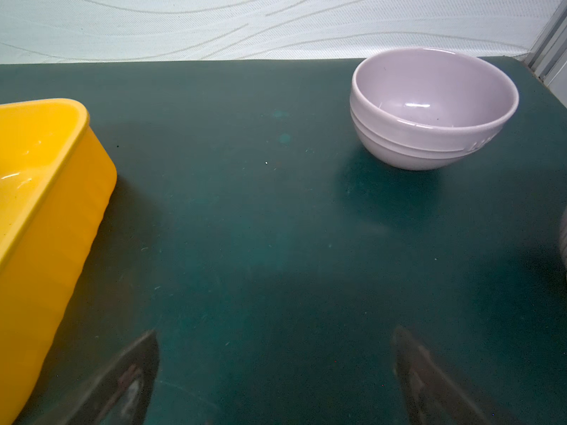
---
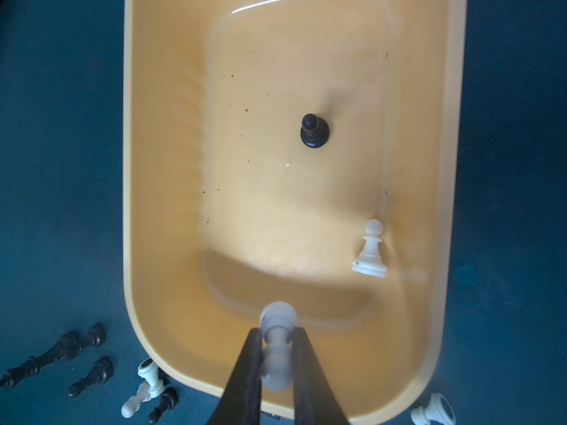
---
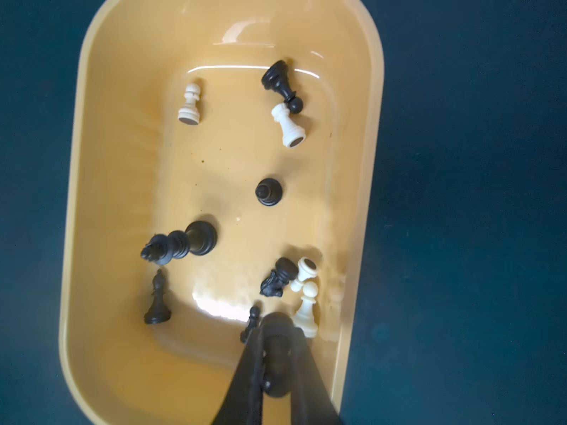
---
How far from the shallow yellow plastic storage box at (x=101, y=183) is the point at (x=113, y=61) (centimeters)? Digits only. 7.1
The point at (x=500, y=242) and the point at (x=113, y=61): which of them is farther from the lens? point at (x=500, y=242)
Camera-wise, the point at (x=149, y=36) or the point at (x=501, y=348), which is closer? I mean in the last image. point at (x=149, y=36)
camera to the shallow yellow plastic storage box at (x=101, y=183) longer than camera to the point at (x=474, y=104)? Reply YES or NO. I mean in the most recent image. NO
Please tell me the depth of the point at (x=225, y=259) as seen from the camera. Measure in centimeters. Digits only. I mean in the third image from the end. 18.9
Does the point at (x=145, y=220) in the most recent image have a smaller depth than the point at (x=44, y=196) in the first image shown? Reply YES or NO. NO
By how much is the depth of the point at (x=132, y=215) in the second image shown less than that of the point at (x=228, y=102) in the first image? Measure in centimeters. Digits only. 18.8
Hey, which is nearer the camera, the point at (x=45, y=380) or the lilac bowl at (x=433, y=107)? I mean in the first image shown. point at (x=45, y=380)
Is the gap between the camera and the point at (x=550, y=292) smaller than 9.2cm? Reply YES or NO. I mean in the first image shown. NO
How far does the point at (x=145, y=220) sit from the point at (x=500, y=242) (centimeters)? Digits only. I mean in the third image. 26.1
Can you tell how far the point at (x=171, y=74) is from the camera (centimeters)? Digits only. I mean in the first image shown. 37.4
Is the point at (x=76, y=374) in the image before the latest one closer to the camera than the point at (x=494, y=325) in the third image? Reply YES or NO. NO
